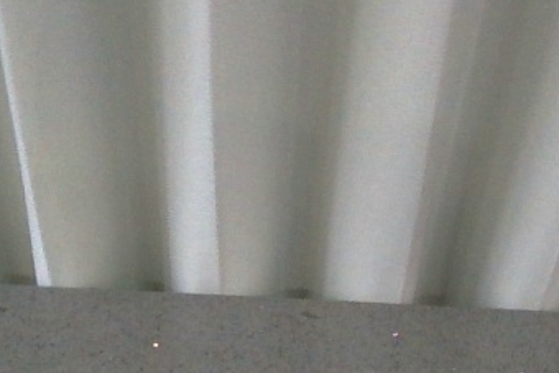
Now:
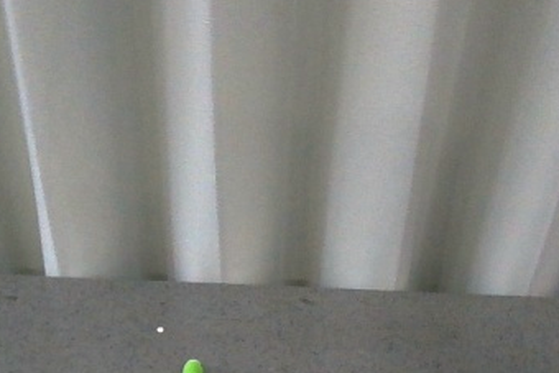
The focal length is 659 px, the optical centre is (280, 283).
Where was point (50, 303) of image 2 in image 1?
[40, 315]
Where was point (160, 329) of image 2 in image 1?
[155, 344]
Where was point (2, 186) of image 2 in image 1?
out of view
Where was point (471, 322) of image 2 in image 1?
[480, 339]
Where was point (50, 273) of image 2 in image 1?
[41, 283]
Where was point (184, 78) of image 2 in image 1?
[182, 81]
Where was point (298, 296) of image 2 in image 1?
[300, 309]
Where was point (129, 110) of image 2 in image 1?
[124, 114]
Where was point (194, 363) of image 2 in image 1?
out of view
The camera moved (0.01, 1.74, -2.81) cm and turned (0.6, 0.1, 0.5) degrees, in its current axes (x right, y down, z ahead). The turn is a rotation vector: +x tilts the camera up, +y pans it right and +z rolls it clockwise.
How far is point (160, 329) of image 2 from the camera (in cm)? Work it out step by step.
Match in image 1: (155, 344)
Lens distortion: small
Without the rotation = (155, 344) rotated by (-0.6, -0.1, -0.5) degrees = (154, 352)
Disparity in y = 352 - 329 = 23 px
Pixels from centre = 352 - 283 = 69 px
Depth = (focal length · move down - pixels from centre · move ahead) / disparity = (659 · 1.74 - 69 · (-2.81)) / 23 = (1146.66 - (-193.89)) / 23 = 1340.55 / 23 = 58.3 cm
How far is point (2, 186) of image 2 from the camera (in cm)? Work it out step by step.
Match in image 1: out of view, so can't triangulate
Depth ≈ 64.8 cm
